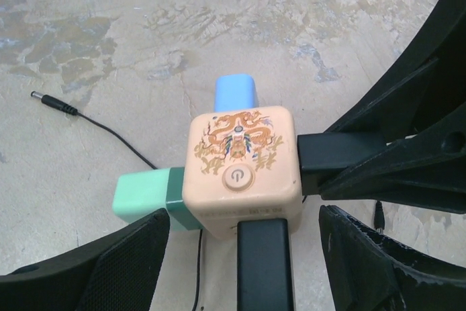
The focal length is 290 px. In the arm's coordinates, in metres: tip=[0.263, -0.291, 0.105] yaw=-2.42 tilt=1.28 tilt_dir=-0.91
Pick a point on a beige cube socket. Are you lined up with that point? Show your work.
Beige cube socket: pixel (242, 174)
Going straight down, the gripper lands at: (248, 211)
Gap right in the image ~ -0.006 m
Gap up in the image ~ 0.011 m
Image right, in the arm's axes = (cos(yaw), sin(yaw)) = (cos(-2.42), sin(-2.42)) = (-0.751, -0.661)
Image up, in the arm's axes = (-sin(yaw), cos(yaw)) = (0.661, -0.751)
Move = gap right * image right + gap up * image up = -0.006 * (-0.751, -0.661) + 0.011 * (0.661, -0.751) = (0.012, -0.004) m
Goal = tip + move = (0.263, -0.291) + (0.012, -0.004) = (0.275, -0.295) m
Length of the move = sqrt(0.012**2 + (-0.004)**2) = 0.013 m
Lined up (within 0.02 m)? 0.013 < 0.02, so yes
